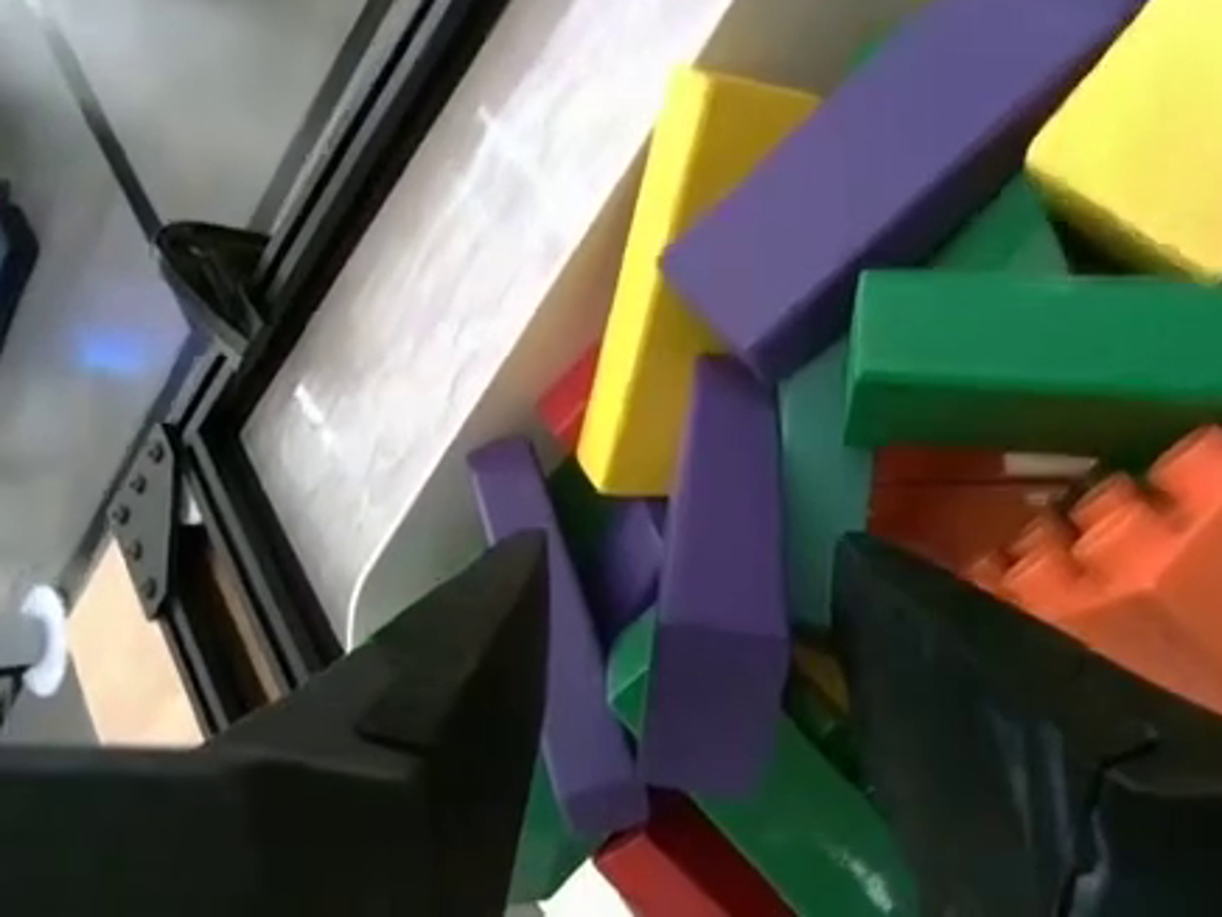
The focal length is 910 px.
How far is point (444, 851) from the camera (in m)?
0.06
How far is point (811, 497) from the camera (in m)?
0.14
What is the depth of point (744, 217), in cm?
13.9
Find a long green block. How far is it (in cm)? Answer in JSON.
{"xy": [1069, 365], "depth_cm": 10.6}
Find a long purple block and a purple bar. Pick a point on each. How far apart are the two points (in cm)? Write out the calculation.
Long purple block: pixel (889, 169), depth: about 13.1 cm
Purple bar: pixel (721, 604), depth: about 11.5 cm
Difference in the image plane: about 6.5 cm
Depth difference = 13.1 - 11.5 = 1.6 cm
Distance = sqrt(difference in the image plane^2 + depth difference^2) = sqrt(6.5^2 + 1.6^2) = 6.7 cm
